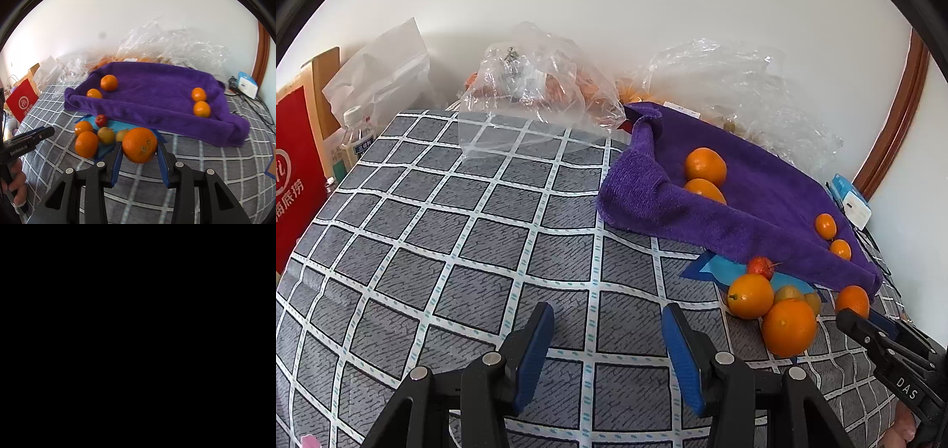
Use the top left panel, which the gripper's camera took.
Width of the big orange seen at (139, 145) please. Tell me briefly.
0.036 metres, roughly.

